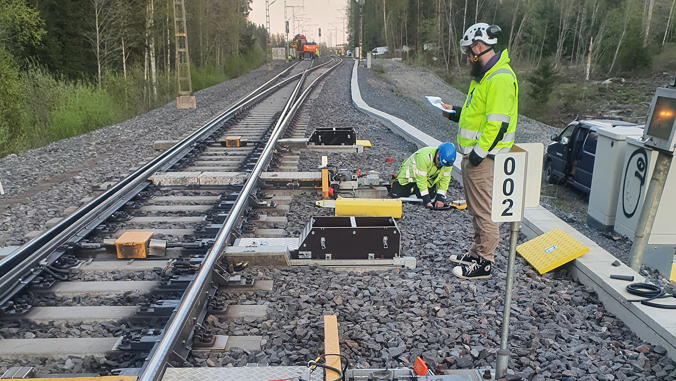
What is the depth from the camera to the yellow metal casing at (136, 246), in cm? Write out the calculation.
Opposite edges: (114, 243), (149, 243)
Physical size parallel to the image plane ≈ 30.5 cm
Size in the image = 149 - 114 = 35 px
Focal length ≈ 500 px
Distance = focal length · physical size / size in the image = 500 · 30.5 / 35 = 435.7 cm
